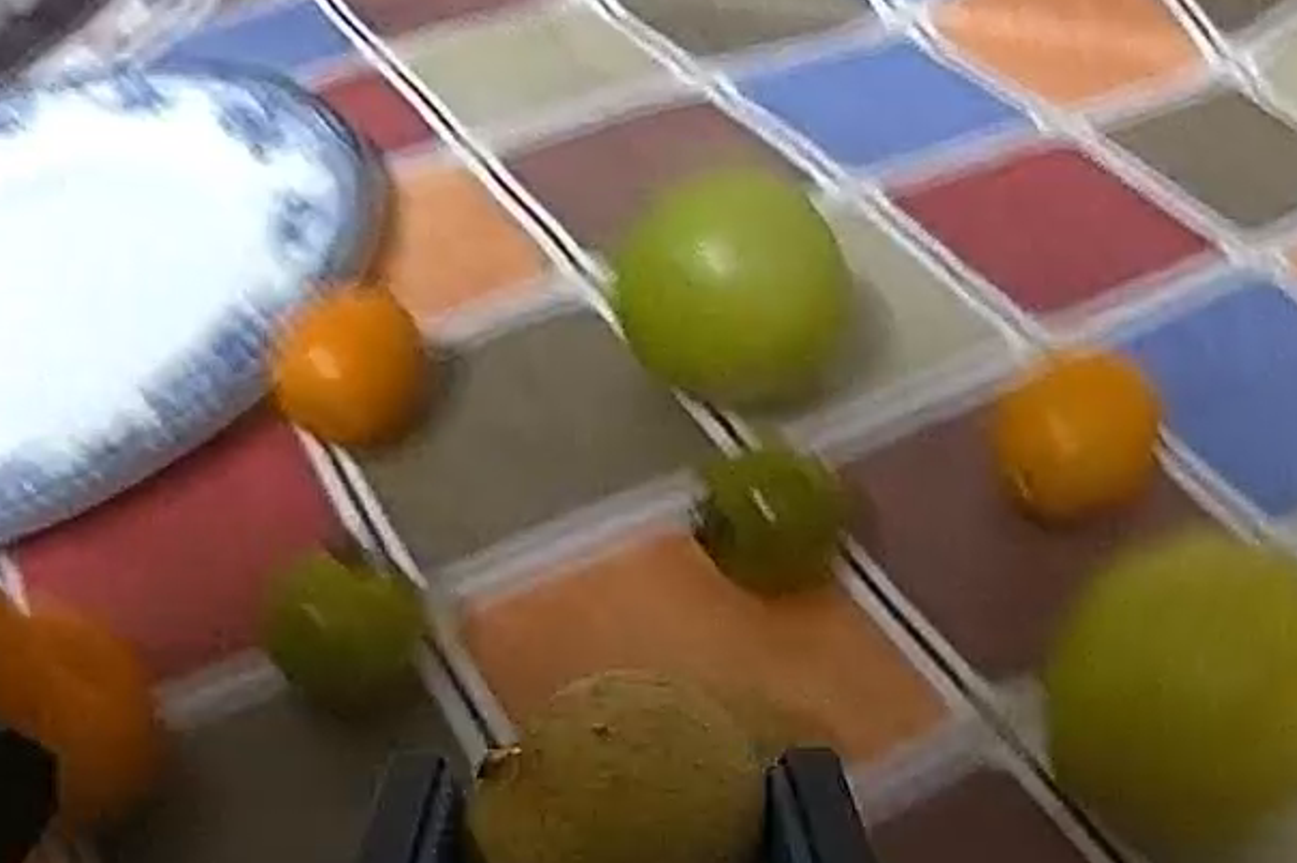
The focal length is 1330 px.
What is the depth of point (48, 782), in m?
0.13
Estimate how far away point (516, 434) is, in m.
0.29
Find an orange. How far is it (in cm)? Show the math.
Location: (1074, 432)
Edge pixels: (1057, 354), (1097, 514)
Size in the image = sqrt((1097 - 1057)^2 + (514 - 354)^2) = 165 px
Real size ≈ 3.2 cm
Depth = focal length * real size / size in the image = 1330 * 3.2 / 165 = 25.8 cm
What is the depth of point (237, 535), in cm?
26.9
